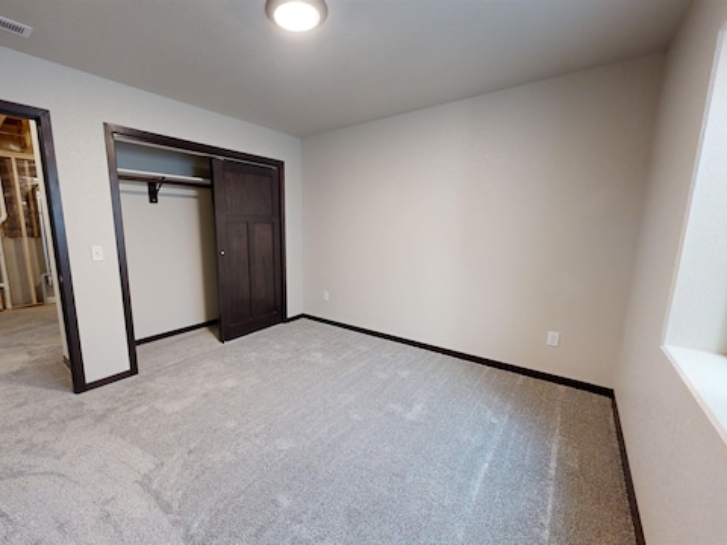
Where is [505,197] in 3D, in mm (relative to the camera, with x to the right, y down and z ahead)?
(1107, -608, 2779)

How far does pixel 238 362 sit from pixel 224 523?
1631mm

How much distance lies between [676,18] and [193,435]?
137 inches

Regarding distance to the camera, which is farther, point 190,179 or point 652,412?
point 190,179

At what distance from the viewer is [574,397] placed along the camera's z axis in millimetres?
2571

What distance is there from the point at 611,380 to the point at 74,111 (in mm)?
4303

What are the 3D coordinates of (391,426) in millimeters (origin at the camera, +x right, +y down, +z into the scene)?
(152, 979, 2076)

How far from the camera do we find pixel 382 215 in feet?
11.2

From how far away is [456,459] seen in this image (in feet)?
6.02

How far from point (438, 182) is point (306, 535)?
2731 mm

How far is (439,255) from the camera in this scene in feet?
10.3

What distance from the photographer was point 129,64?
194cm

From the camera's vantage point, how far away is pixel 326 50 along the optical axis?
76.0 inches

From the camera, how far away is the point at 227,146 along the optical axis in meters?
3.06

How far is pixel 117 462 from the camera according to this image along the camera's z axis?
1.56 metres

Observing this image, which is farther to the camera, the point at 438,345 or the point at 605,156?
the point at 438,345

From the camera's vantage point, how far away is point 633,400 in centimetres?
192

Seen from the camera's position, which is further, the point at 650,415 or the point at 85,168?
the point at 85,168

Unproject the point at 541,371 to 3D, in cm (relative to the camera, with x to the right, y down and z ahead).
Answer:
(140, 81, 283)

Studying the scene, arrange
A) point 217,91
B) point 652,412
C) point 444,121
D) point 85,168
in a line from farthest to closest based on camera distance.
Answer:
point 444,121 > point 217,91 > point 85,168 > point 652,412

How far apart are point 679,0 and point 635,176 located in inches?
37.5

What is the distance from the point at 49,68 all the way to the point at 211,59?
3.59ft

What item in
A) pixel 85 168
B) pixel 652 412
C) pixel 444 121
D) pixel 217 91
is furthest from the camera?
pixel 444 121
